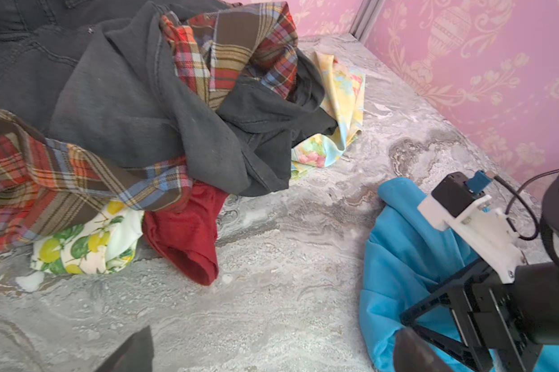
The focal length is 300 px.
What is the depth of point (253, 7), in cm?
32.6
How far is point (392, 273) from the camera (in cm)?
33.8
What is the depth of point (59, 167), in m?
0.26
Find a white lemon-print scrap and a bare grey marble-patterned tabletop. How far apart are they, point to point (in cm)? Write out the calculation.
White lemon-print scrap: pixel (84, 244), depth ≈ 26.4 cm
Bare grey marble-patterned tabletop: pixel (41, 328), depth ≈ 25.5 cm
Gap across the image ≈ 7.2 cm
Depth gap = 26.4 - 25.5 = 0.9 cm
Distance = √(gap across the image² + depth gap²) = √(7.2² + 0.9²) = 7.3 cm
